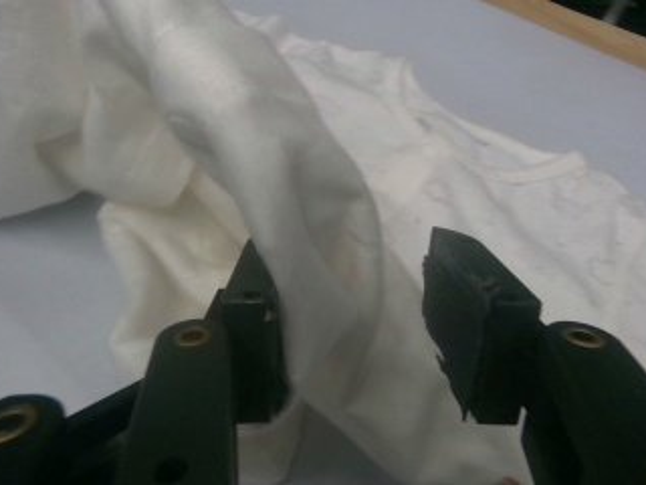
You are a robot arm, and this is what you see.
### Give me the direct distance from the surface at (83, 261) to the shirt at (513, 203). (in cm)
About 20.1 centimetres.

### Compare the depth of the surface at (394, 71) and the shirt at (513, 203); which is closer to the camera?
The nearer one is the shirt at (513, 203).

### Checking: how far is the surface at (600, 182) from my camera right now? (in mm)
Depth: 229 millimetres.

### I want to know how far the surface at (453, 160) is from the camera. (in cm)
It's about 23.1 centimetres away.

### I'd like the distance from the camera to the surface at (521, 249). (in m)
Approximately 0.201 metres.

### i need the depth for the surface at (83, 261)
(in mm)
The depth is 179 millimetres.

